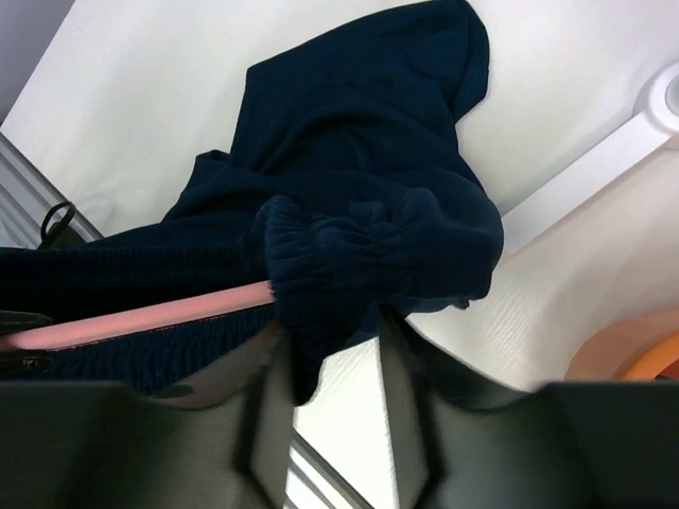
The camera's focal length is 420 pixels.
Q: Let me know the depth of the surface at (148, 355).
A. 29.1 cm
B. 14.2 cm
C. 122.3 cm
D. 59.7 cm
A: B
Q: Give the depth of the surface at (604, 97) relative to the camera.
A. 11.6 cm
B. 55.0 cm
C. 19.5 cm
D. 32.7 cm
A: D
Q: Tell me the distance from the camera to the surface at (137, 255).
A. 16.2 cm
B. 3.3 cm
C. 5.6 cm
D. 9.5 cm
A: A
Q: I need to know which is nearer the camera, the surface at (511, 313) or the surface at (497, 238).
A. the surface at (497, 238)
B. the surface at (511, 313)
A: A
Q: what is distance of the surface at (253, 198) to the camera
A. 25.7 cm
B. 36.7 cm
A: B
Q: camera to the surface at (112, 151) distance pls
A. 23.2 cm
B. 95.1 cm
C. 192.7 cm
D. 47.0 cm
A: D
Q: How far would I have to move to get from the surface at (137, 255) to the surface at (253, 198) in a straight line?
A. 39.3 cm
B. 21.2 cm
C. 11.4 cm
D. 6.2 cm
A: B
